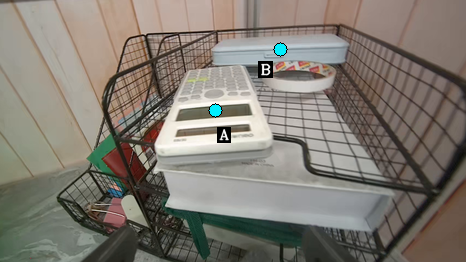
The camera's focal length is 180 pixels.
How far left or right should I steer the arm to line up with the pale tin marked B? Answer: 8.3 centimeters to the right
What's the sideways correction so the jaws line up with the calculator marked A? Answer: 0.8 centimeters to the left
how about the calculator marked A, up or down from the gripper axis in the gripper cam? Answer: up
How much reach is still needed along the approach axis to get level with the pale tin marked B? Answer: 23.7 centimeters
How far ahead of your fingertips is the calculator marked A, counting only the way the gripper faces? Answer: 8.2 centimeters
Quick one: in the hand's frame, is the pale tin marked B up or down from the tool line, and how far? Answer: 6.8 centimeters up
